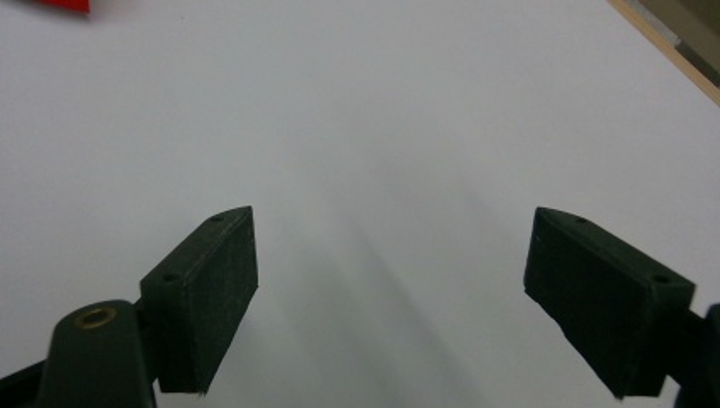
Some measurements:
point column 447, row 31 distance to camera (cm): 22.7
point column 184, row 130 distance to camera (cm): 14.4
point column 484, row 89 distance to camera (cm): 21.2
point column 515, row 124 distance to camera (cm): 20.6
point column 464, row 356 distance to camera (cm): 13.7
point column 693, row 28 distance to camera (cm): 103.4
